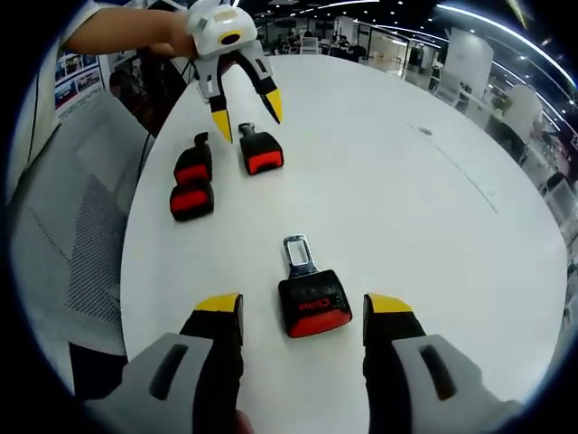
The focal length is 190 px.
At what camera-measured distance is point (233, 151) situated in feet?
0.98

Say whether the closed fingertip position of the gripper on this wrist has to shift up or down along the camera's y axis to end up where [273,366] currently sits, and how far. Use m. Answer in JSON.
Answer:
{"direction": "down", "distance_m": 0.060}

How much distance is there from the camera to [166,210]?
0.22m

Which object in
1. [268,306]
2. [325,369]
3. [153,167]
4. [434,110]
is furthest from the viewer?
[434,110]

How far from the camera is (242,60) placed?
0.19 metres

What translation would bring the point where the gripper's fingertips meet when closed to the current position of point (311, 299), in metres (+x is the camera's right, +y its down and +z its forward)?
(0.008, 0.001, 0.007)

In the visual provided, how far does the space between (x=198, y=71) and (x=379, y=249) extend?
0.31 m

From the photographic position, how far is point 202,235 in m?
0.20

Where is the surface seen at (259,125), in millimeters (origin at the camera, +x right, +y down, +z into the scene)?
(-72, -186, 358)

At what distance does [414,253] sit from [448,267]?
0.06 meters

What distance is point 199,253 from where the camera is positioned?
7.14 inches

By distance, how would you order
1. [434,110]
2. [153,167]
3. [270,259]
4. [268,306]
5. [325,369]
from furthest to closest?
[434,110] > [153,167] > [270,259] > [268,306] > [325,369]

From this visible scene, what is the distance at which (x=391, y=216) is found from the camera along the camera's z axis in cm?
21.9

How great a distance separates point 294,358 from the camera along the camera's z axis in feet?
0.41

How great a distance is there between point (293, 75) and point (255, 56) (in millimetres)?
544

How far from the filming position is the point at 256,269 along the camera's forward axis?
17.4 centimetres

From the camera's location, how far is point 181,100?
1.786 ft

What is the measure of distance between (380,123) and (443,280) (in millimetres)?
378

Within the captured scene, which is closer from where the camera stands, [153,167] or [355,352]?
[355,352]

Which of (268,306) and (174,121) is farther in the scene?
(174,121)

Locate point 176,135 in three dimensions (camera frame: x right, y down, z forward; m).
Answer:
(-0.274, -0.188, 0.355)

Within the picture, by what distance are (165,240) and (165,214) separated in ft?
0.14

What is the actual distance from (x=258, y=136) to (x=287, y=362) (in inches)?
11.14

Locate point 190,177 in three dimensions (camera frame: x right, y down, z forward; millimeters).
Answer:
(-131, -48, 212)

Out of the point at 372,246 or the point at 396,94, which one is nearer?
the point at 372,246

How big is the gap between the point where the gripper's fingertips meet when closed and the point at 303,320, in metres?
0.01

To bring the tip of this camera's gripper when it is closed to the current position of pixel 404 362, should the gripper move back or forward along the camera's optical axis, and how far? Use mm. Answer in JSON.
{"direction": "back", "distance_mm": 81}
